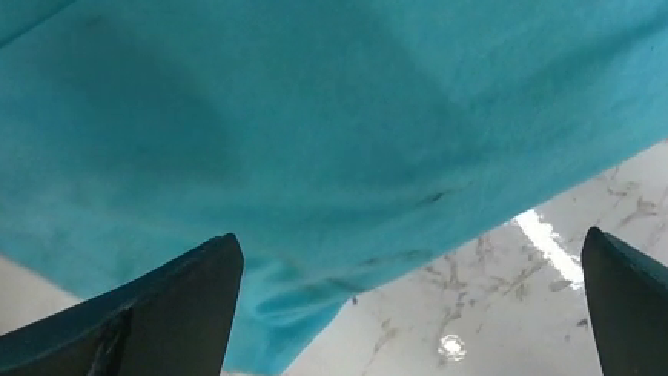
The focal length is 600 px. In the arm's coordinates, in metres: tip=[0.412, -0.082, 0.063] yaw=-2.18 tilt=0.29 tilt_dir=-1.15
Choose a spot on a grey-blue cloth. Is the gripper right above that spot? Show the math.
Grey-blue cloth: at (332, 31)
Going straight down, the gripper lands at: (387, 154)
Offset right in the picture ≈ -0.013 m
Offset up in the picture ≈ 0.040 m
Picture right, in the arm's axes = (cos(yaw), sin(yaw)) = (cos(-2.18), sin(-2.18)) = (-0.572, -0.820)
Picture up, in the arm's axes = (-sin(yaw), cos(yaw)) = (0.820, -0.572)
Move = offset right * picture right + offset up * picture up = -0.013 * (-0.572, -0.820) + 0.040 * (0.820, -0.572) = (0.040, -0.012) m
New position = tip + move = (0.412, -0.082) + (0.040, -0.012) = (0.452, -0.094) m
Length of the move = sqrt(0.040^2 + (-0.012)^2) = 0.042 m
Lined up (within 0.02 m)? 0.042 >= 0.02, so no
